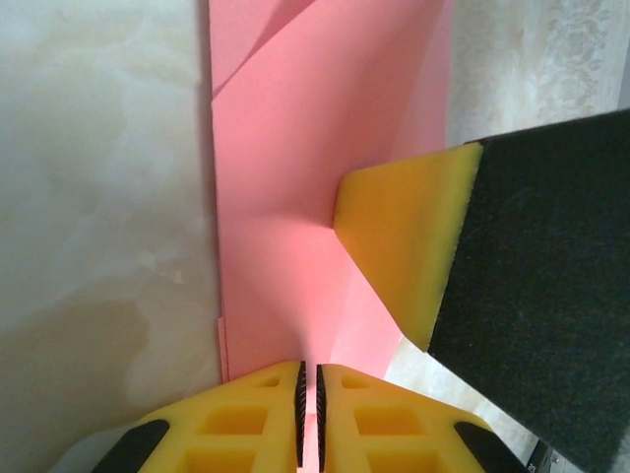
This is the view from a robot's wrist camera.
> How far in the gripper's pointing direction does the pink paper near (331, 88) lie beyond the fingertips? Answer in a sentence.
Along the tool axis, the pink paper near (331, 88) sits beyond the tool tip by 0.03 meters.
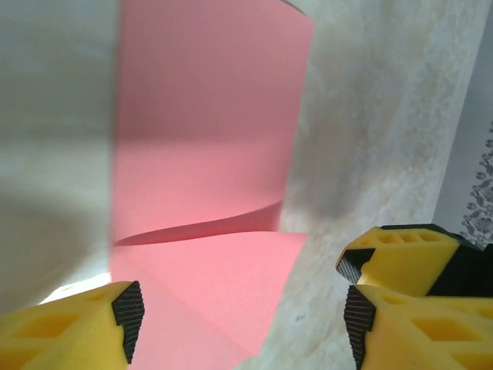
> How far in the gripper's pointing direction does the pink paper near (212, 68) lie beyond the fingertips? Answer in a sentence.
Along the tool axis, the pink paper near (212, 68) sits beyond the tool tip by 0.06 meters.
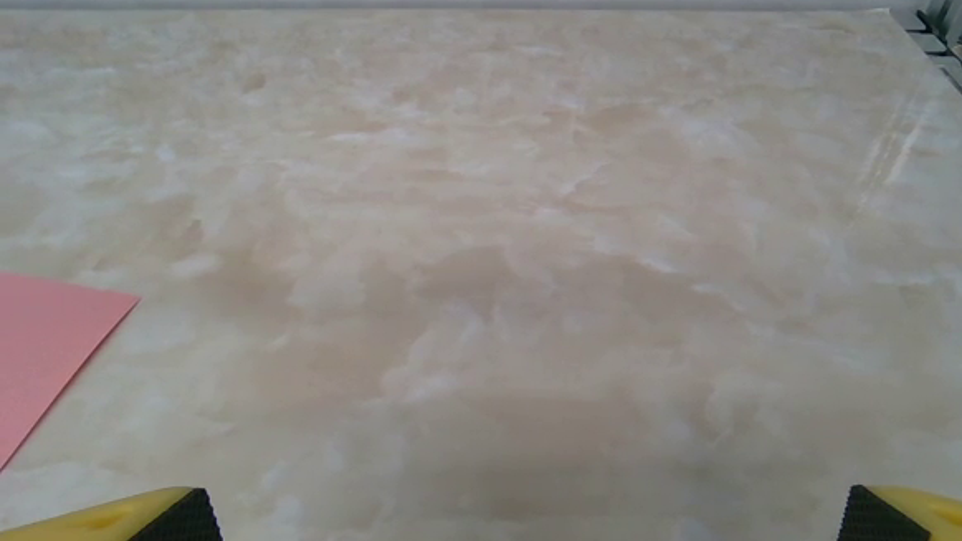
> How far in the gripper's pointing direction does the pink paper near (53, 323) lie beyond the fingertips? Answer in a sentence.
Along the tool axis, the pink paper near (53, 323) sits beyond the tool tip by 0.13 meters.
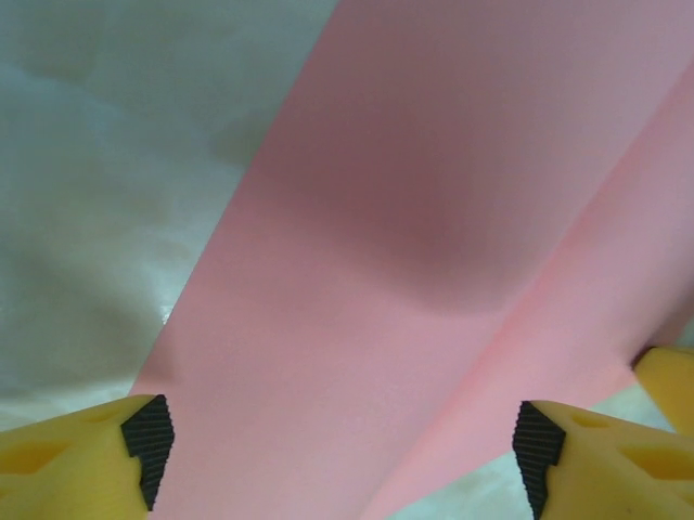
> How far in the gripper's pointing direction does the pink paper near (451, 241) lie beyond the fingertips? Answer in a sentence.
Along the tool axis, the pink paper near (451, 241) sits beyond the tool tip by 0.04 meters.
